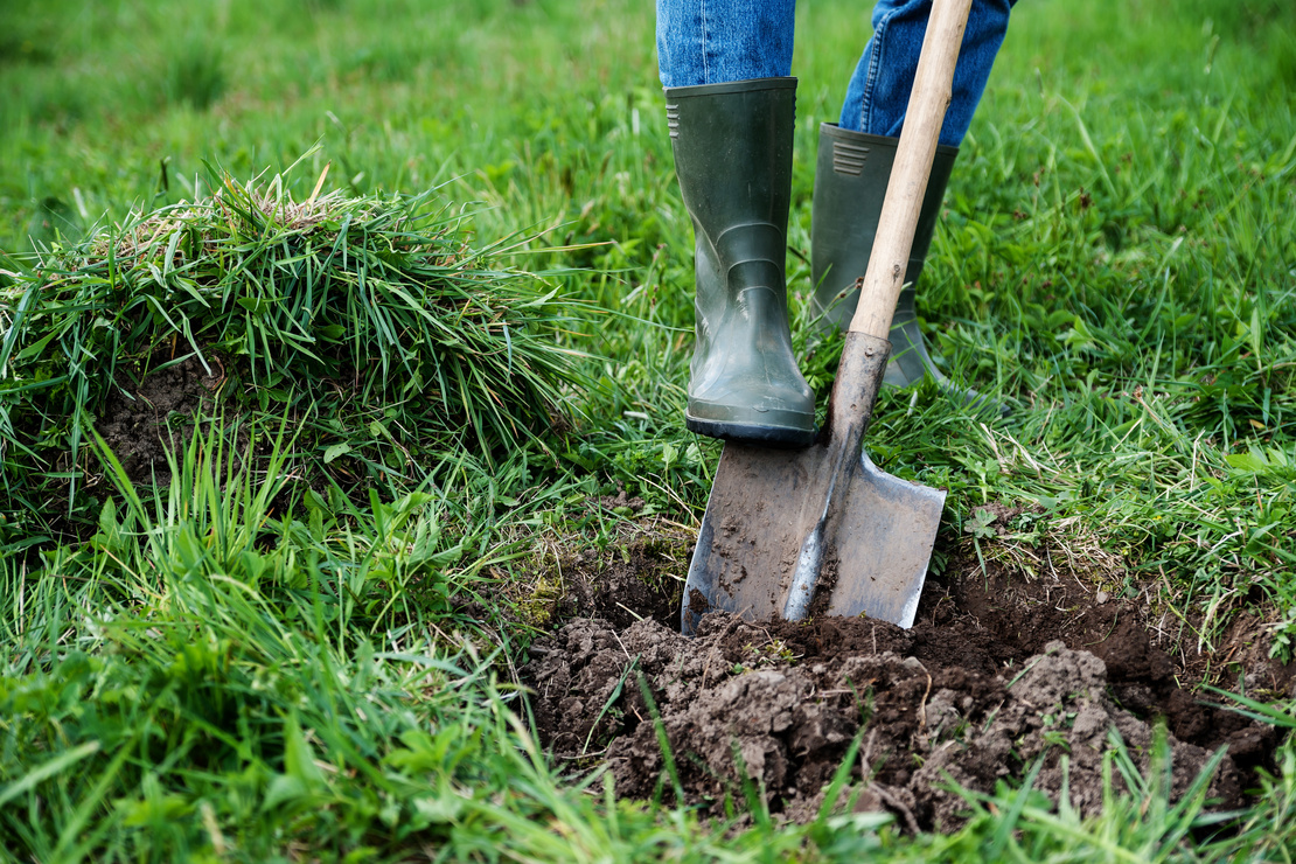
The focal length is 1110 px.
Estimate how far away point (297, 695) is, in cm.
74.6
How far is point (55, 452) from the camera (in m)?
0.932
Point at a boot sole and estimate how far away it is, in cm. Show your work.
Pixel: (753, 433)
Edge pixels: (684, 424), (813, 440)
Span in the image = √((813 - 684)² + (440 - 424)²) = 130 px
True span ≈ 11.5 cm
Depth = focal length × true span / span in the image = 1110 × 11.5 / 130 = 98.2 cm
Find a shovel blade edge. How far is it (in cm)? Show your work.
Pixel: (789, 516)
Edge pixels: (698, 540), (934, 534)
Span in the image = √((934 - 698)² + (540 - 534)²) = 236 px
True span ≈ 21.0 cm
Depth = focal length × true span / span in the image = 1110 × 21.0 / 236 = 98.8 cm
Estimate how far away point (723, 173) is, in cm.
103.2
